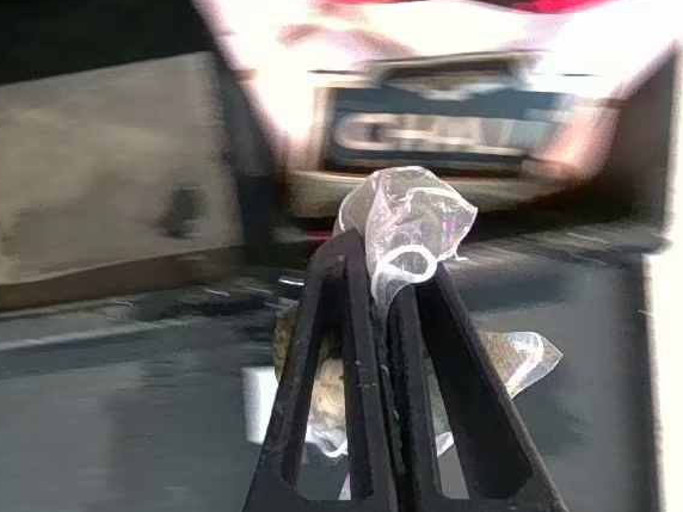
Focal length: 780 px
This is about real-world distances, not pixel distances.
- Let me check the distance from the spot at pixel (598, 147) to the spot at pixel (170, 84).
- About 10.6cm apart.
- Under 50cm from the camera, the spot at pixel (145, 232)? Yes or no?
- yes
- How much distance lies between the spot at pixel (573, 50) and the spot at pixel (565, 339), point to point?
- Around 10.5cm.
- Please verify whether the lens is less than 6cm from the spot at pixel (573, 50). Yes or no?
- no
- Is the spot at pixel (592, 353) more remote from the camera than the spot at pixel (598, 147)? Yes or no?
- yes
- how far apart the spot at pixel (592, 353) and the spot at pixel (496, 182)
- Roughly 8.2cm in a straight line.
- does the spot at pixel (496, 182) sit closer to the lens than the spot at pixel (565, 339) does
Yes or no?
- yes
